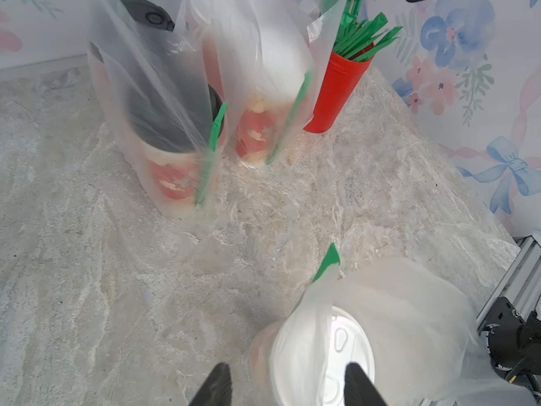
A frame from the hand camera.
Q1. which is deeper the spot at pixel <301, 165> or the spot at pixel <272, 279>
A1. The spot at pixel <301, 165>, it's more distant.

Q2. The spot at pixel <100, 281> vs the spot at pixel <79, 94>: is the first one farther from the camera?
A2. no

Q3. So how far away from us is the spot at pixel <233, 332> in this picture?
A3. Its depth is about 14.2 inches.

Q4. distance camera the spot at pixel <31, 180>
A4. Estimated at 15.0 inches.

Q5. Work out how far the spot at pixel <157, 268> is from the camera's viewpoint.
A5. Approximately 14.7 inches.

